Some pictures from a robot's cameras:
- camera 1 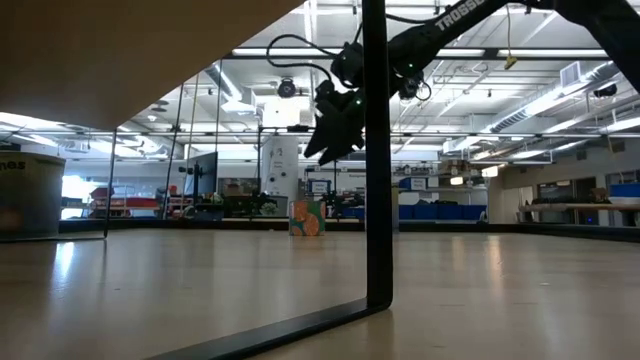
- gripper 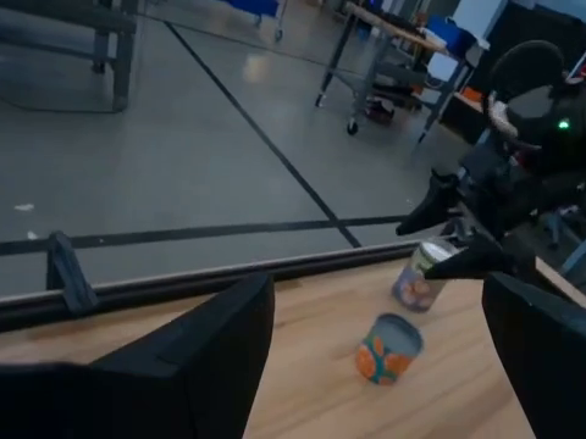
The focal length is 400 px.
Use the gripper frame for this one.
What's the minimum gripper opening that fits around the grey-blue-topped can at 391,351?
around 0.058 m
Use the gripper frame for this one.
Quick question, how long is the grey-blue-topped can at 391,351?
around 0.084 m
